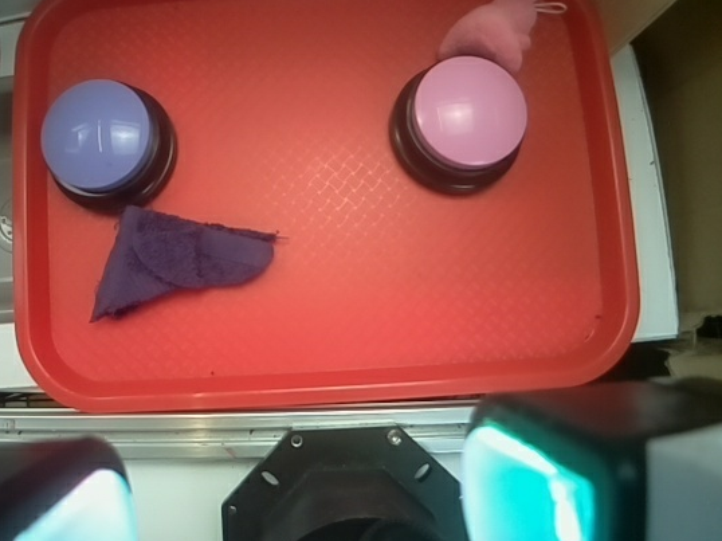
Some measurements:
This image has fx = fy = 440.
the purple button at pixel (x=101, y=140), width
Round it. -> approximately 7 centimetres
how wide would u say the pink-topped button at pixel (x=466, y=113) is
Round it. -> approximately 7 centimetres
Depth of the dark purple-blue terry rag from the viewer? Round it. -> approximately 27 centimetres
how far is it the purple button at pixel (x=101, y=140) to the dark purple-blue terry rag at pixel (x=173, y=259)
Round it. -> approximately 8 centimetres
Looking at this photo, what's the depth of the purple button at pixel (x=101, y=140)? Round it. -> approximately 26 centimetres
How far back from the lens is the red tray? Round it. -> approximately 29 centimetres
